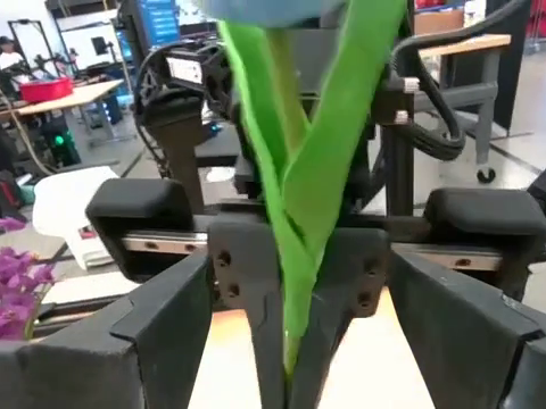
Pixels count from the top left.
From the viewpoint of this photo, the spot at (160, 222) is 16.5cm away.
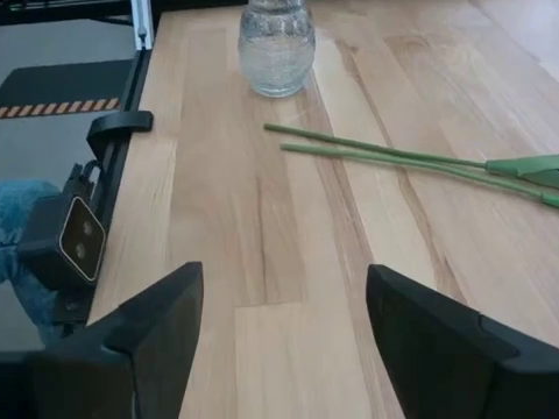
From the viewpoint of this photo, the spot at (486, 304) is 23.6cm away.
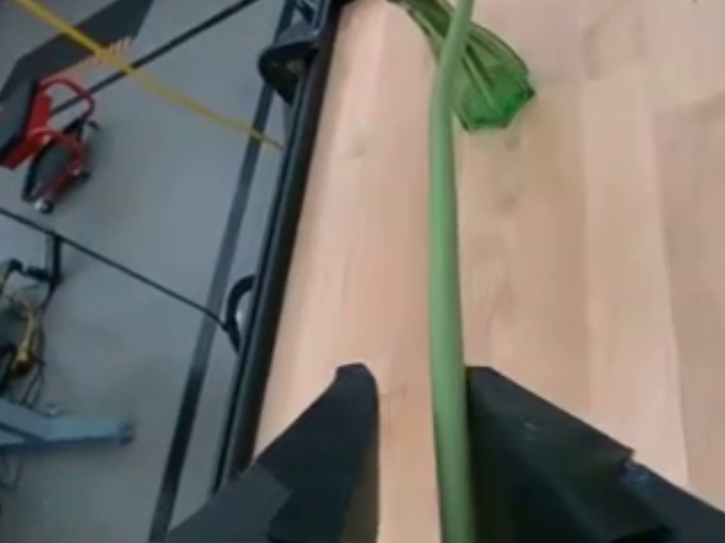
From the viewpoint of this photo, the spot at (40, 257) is 298.6cm away.
